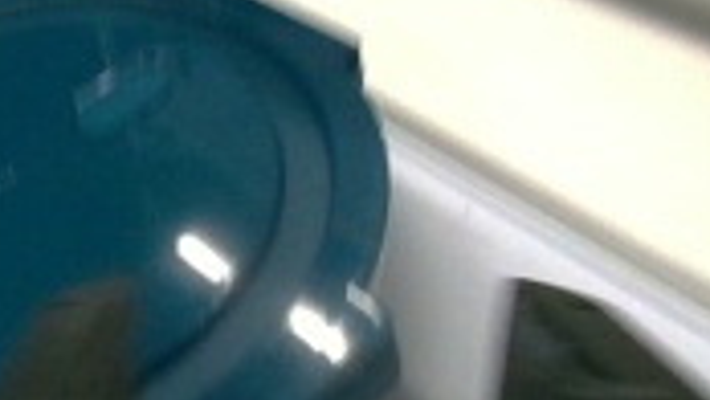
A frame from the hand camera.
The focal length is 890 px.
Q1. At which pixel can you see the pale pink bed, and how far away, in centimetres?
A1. The camera can't see the pale pink bed from here.

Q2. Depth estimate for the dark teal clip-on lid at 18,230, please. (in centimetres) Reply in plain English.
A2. It's 16.8 cm away.

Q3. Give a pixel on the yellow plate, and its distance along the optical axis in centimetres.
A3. This photo doesn't show any yellow plate.

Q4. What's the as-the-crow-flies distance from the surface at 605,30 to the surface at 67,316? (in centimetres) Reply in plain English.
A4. About 22.9 cm, straight-line.

